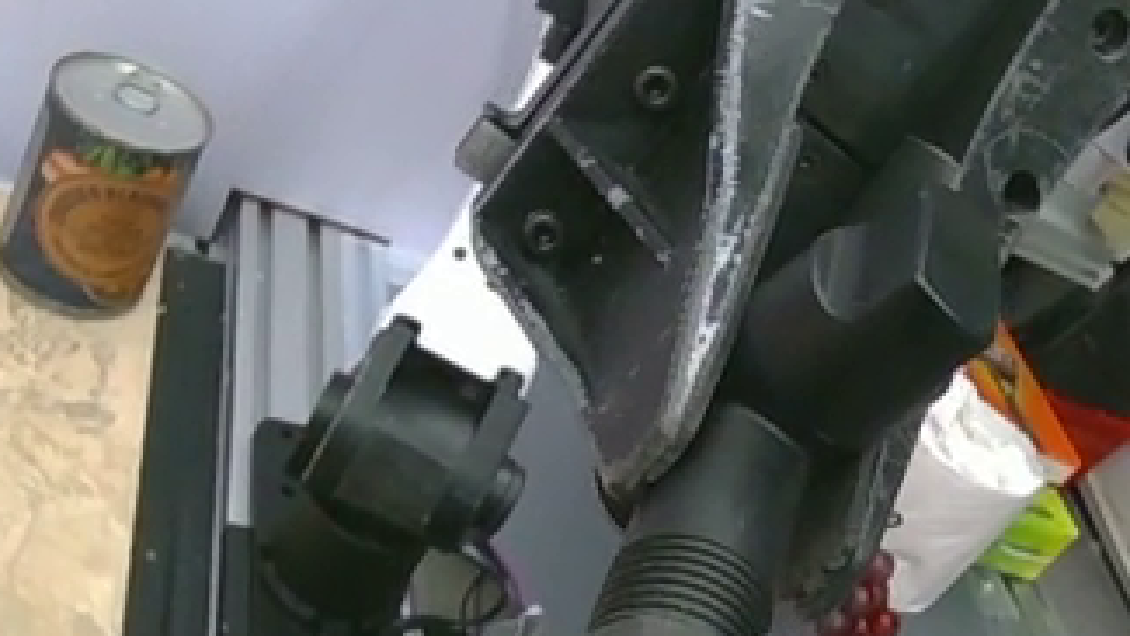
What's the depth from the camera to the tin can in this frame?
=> 62.3 centimetres
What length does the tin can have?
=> 12.6 centimetres
